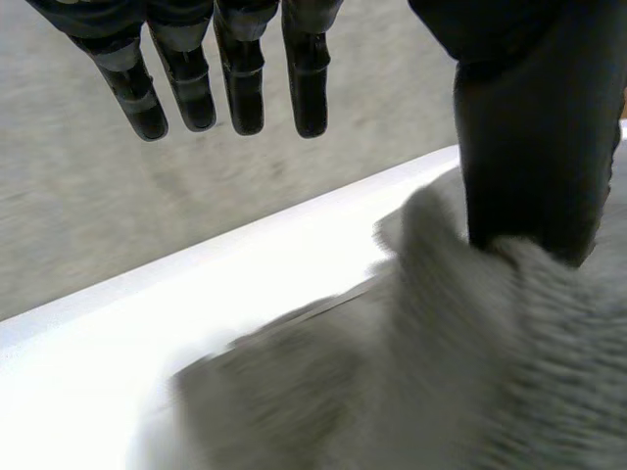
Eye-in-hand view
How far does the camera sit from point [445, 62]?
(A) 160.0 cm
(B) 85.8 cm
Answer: B
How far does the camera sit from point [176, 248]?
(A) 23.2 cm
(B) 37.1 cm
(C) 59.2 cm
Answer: C
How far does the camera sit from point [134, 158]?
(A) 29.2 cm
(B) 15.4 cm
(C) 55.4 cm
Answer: C
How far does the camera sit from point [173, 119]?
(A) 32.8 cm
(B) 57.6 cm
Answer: B
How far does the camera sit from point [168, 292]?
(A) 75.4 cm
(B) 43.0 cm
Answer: B
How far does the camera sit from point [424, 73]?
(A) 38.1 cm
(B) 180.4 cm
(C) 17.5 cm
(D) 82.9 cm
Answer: D
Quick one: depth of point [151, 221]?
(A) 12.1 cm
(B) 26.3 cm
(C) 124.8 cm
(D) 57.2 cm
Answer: D
